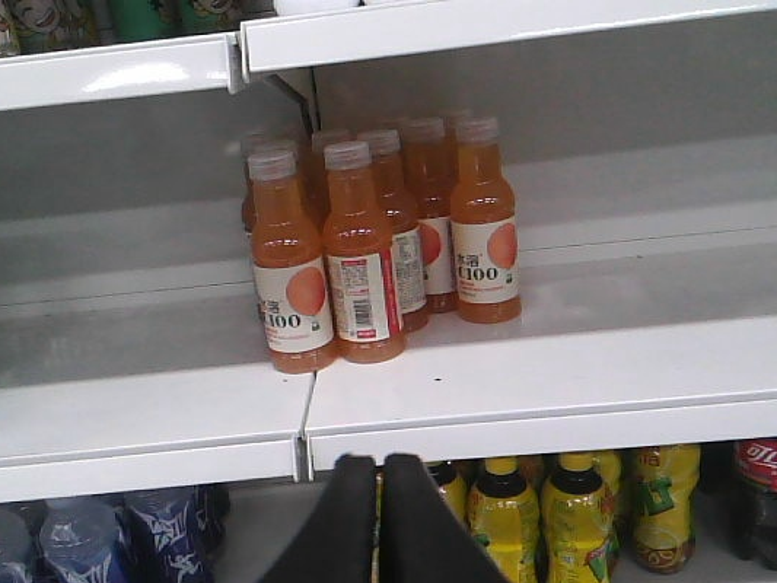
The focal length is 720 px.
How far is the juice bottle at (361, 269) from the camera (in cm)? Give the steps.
Physical size ≈ 19.8 cm
Opposite edges: (345, 141), (373, 361)
Size in pixels = sqrt((373 - 345)^2 + (361 - 141)^2) = 222 px
Distance = focal length * physical size / size in pixels = 720 * 19.8 / 222 = 64.2 cm
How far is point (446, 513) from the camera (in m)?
0.096
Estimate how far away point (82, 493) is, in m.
0.581
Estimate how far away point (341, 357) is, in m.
0.688
